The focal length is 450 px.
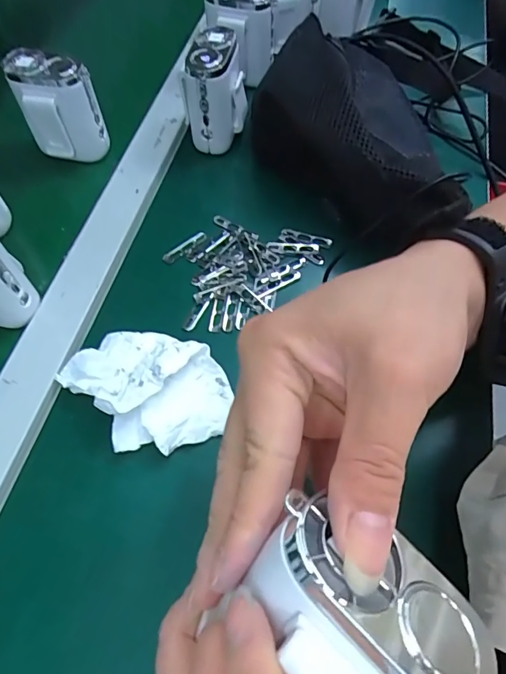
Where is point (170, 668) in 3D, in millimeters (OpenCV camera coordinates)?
(-28, 112, 152)

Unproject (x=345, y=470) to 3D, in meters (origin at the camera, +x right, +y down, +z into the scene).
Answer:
(0.027, 0.039, 0.132)

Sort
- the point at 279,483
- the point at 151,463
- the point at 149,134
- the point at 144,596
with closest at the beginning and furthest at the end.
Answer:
the point at 279,483
the point at 144,596
the point at 151,463
the point at 149,134

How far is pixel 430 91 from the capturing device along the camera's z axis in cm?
43.7

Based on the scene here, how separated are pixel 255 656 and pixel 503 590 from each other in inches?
4.27

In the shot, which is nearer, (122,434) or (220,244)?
(122,434)

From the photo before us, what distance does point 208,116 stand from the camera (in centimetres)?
40.2

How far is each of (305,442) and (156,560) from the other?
15.9 cm

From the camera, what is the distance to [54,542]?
281mm

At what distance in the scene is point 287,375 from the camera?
15.2 cm

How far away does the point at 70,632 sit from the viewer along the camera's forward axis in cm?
26.2

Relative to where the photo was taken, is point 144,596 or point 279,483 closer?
point 279,483

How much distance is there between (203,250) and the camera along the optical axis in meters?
0.38

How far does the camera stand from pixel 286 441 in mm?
148

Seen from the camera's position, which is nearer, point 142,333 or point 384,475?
point 384,475

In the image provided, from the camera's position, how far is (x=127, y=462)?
30.6 cm

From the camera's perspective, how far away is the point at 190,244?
15.08 inches

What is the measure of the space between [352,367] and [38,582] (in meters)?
0.25

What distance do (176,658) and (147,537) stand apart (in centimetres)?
14.8

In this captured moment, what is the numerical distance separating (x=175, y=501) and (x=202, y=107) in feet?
1.07

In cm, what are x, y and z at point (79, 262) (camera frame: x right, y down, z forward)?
(-14.3, -6.2, 37.2)

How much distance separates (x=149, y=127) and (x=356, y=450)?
0.42 metres

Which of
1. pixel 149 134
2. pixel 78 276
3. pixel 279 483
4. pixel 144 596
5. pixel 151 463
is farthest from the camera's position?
pixel 149 134
